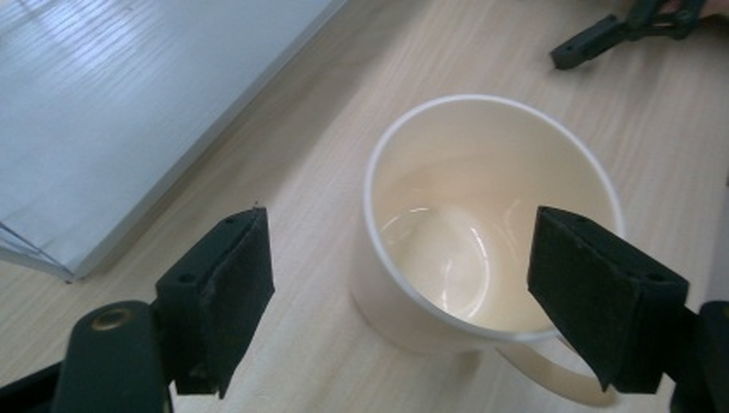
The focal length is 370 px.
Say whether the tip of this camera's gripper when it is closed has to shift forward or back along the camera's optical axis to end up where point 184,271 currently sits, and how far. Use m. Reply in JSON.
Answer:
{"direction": "back", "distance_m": 0.045}

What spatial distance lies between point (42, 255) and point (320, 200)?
0.131 m

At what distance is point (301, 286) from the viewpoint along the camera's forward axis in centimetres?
19.0

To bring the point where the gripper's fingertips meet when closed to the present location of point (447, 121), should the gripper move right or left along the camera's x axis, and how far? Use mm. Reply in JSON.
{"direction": "right", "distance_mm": 22}

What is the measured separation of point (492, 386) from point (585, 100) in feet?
0.648

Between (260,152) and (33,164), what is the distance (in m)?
0.109

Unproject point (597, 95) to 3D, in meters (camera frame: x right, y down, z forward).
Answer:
(0.161, -0.077, 0.257)

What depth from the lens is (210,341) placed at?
6.6 centimetres

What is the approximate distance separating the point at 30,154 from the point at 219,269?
185mm

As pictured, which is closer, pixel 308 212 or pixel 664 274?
pixel 664 274

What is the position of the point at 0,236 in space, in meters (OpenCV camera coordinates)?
(-0.165, 0.013, 0.168)

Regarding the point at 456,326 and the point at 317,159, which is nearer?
the point at 456,326

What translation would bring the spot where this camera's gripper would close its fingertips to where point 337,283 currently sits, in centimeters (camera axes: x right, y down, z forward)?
(-2.3, 3.2, 7.9)

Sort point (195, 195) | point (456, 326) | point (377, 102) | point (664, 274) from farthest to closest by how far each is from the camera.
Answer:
point (377, 102) → point (195, 195) → point (456, 326) → point (664, 274)

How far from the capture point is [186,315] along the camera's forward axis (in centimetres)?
6.4

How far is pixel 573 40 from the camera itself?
240mm

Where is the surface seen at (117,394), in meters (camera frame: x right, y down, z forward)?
(-0.032, 0.024, 0.048)

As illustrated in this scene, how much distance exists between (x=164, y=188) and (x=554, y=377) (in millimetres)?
200

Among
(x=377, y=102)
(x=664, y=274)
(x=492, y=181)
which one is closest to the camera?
(x=664, y=274)

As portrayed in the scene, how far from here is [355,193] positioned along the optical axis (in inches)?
8.34

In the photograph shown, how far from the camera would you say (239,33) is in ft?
0.751

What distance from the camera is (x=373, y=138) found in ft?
0.744

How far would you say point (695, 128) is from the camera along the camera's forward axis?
0.253 m

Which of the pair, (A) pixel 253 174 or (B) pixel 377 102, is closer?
(A) pixel 253 174

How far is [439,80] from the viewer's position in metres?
0.249

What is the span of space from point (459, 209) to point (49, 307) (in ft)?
0.688

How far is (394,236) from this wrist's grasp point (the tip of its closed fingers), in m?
0.092
